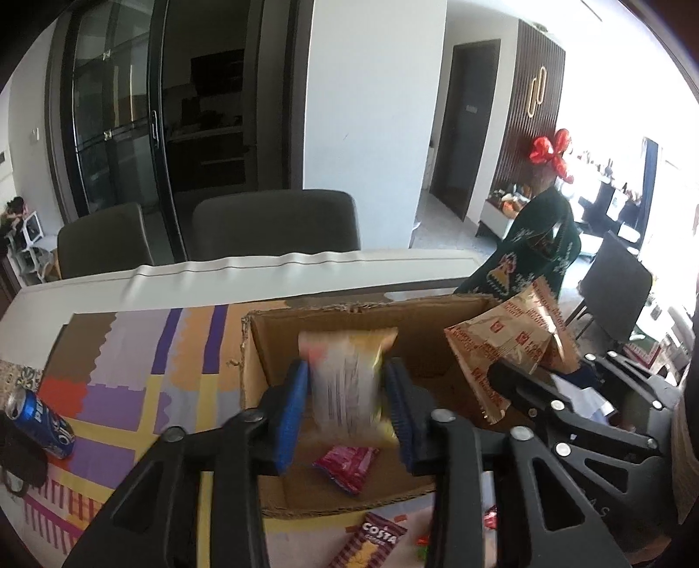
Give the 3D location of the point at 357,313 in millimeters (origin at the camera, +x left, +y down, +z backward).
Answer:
(-9, 13, -215)

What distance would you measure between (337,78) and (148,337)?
1.136 metres

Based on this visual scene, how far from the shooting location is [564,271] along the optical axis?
274 millimetres

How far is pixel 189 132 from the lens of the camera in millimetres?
2303

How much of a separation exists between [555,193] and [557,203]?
0.060ft

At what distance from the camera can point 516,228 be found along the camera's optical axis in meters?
0.315

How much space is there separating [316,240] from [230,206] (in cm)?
20.2

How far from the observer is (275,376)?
0.255 m

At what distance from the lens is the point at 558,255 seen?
269 millimetres

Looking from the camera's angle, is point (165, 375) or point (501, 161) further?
point (501, 161)

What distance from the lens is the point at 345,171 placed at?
1.156 metres

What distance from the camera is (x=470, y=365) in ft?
0.437

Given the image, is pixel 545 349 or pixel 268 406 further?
pixel 545 349

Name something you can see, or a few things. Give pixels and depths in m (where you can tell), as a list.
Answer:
- open cardboard box (271, 345): 0.222 m
- blue Pepsi can (41, 422)
- Costa packet (375, 541)
- yellow-and-white snack packet (350, 375): 0.108 m

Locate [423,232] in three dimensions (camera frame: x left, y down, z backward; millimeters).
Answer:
(-691, -582, -2306)

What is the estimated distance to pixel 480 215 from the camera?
2.241 meters

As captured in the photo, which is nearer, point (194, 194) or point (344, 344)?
point (344, 344)

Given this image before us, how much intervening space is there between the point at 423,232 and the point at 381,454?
7.493ft
